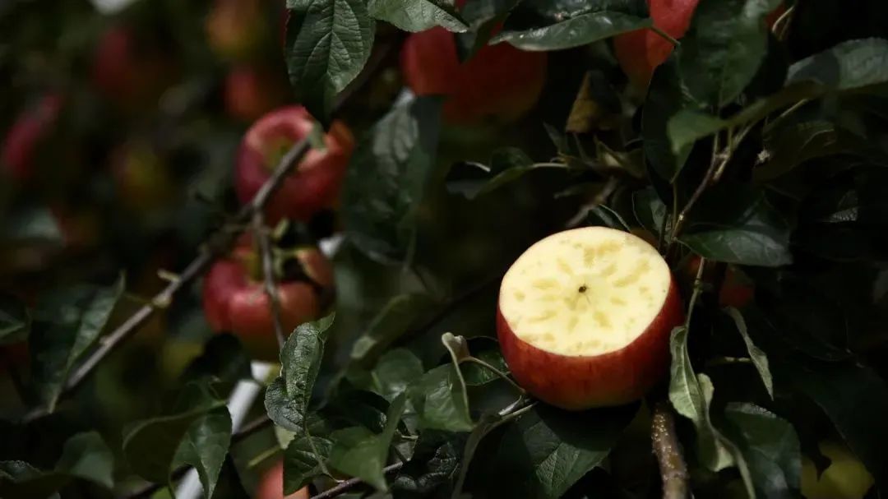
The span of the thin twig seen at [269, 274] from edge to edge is 0.6 centimetres.
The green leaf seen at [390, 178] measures 4.2 centimetres across.
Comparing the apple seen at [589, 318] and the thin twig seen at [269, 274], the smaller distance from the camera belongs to the apple.
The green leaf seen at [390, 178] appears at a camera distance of 79.0 centimetres.
